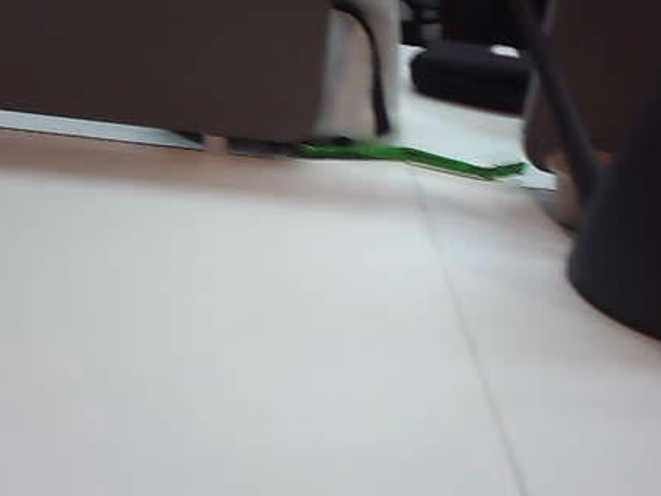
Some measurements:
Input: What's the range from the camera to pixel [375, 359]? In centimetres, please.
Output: Approx. 43.1 centimetres.
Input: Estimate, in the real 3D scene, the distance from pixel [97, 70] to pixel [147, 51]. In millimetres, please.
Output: Approx. 50 millimetres.
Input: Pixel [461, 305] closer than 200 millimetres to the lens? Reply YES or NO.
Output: NO.
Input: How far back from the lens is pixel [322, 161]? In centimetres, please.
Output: Approx. 72.8 centimetres.
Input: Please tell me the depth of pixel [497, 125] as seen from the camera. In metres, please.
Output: Approx. 0.942 metres.
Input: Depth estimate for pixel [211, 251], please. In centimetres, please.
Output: Approx. 52.8 centimetres.
